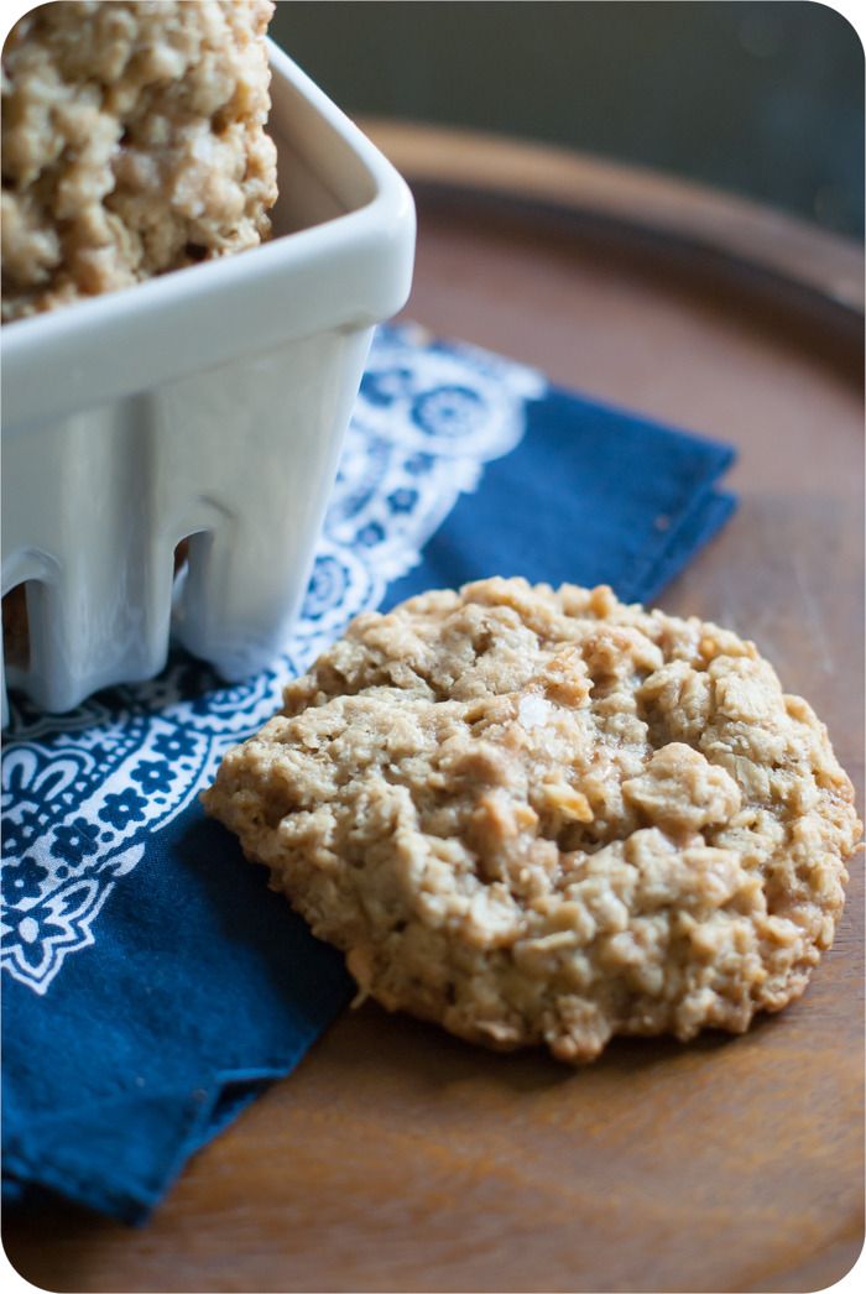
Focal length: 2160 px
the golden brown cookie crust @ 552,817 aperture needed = 8.3 centimeters.
